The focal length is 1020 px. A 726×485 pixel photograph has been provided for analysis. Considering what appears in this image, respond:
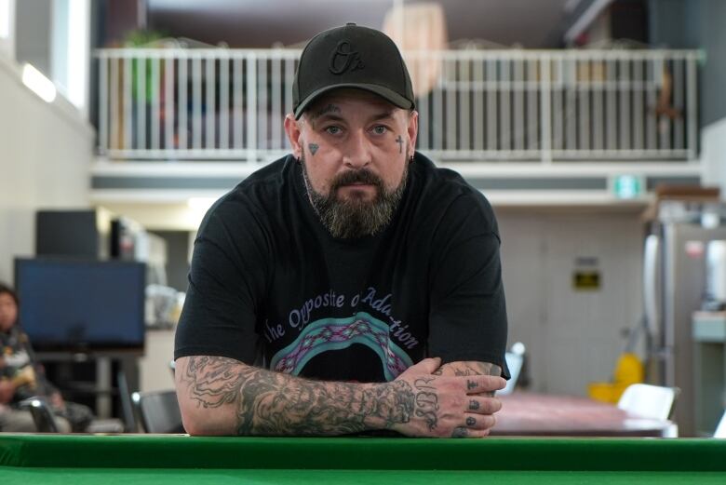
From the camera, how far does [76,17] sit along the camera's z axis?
10109 mm

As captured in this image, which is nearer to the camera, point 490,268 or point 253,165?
point 490,268

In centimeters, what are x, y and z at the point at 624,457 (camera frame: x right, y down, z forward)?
(44, 36, 173)

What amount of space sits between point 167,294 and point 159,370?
0.87m

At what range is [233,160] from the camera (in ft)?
36.8

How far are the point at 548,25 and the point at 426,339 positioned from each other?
1366 cm

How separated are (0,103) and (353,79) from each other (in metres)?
5.57

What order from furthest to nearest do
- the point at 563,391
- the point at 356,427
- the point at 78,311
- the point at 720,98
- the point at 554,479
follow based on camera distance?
the point at 563,391 > the point at 720,98 > the point at 78,311 > the point at 356,427 > the point at 554,479

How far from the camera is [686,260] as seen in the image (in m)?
8.57

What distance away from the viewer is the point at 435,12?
12445 millimetres

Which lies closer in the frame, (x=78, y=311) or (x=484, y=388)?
(x=484, y=388)

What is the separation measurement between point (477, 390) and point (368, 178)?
0.49 metres

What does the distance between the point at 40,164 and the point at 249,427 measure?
22.4ft

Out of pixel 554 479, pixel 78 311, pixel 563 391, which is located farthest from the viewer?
pixel 563 391

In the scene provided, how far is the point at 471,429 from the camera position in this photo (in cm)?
203

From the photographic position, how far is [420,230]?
2.17m

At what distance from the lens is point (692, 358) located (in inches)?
333

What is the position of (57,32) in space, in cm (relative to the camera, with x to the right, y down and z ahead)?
(-290, -199, 967)

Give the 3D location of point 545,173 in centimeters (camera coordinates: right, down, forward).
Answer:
(190, -72, 1061)

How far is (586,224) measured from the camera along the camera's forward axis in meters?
12.6

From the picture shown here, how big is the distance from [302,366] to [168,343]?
6973 mm

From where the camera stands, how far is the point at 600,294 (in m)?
12.5

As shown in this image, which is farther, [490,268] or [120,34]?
[120,34]
